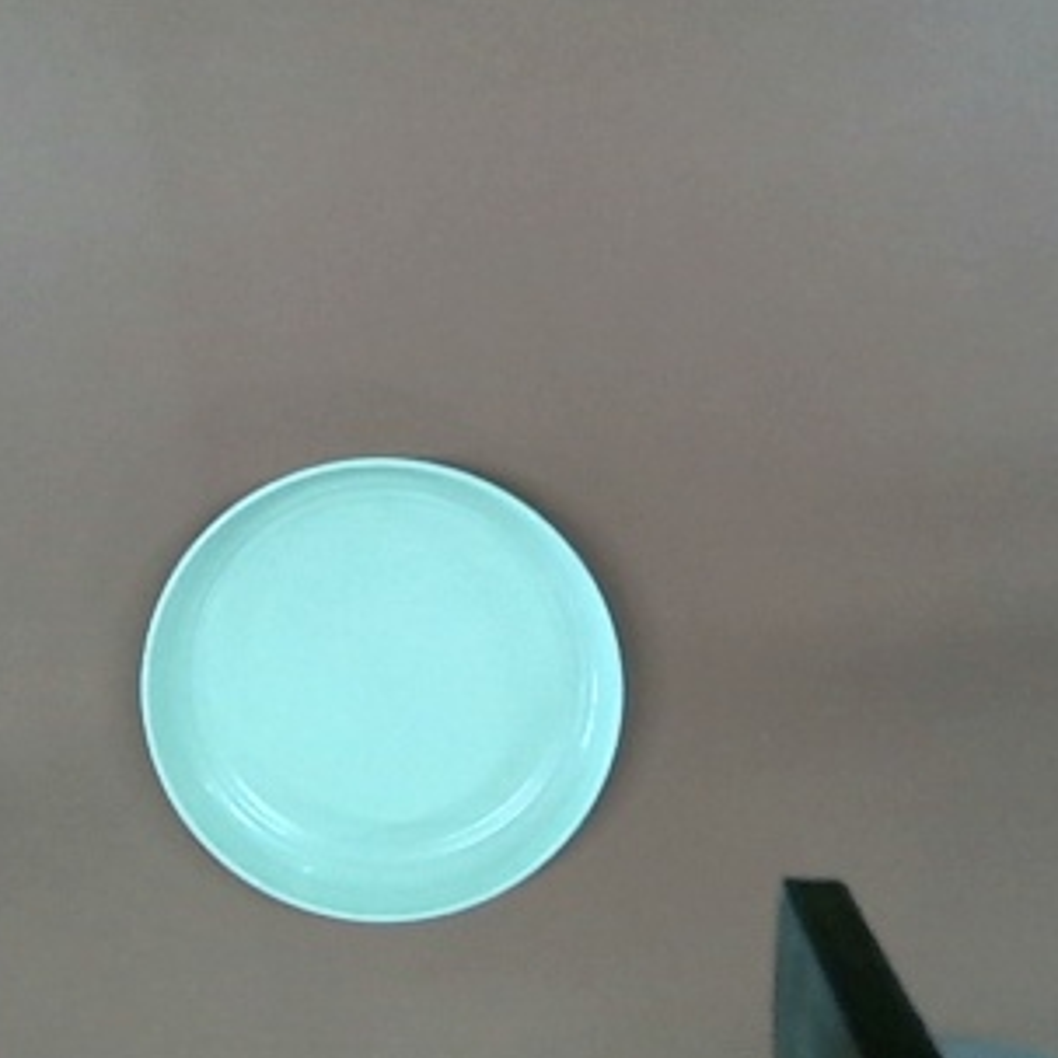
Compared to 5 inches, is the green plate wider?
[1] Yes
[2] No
[1] Yes

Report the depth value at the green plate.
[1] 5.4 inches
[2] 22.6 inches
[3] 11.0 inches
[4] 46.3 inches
[2] 22.6 inches

